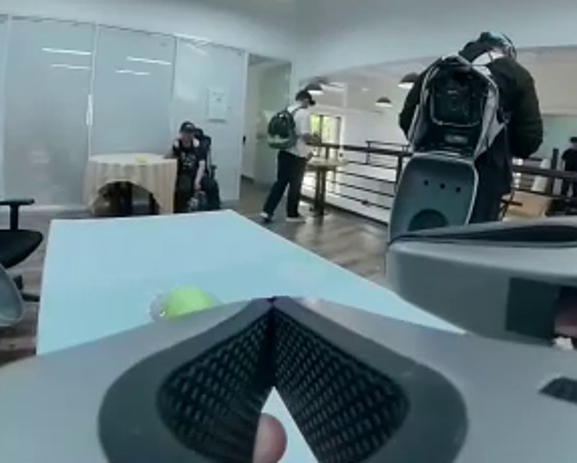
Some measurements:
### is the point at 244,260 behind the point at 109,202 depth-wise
no

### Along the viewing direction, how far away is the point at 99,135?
10 feet

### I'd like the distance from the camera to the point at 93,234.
3 feet

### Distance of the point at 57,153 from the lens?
9 feet

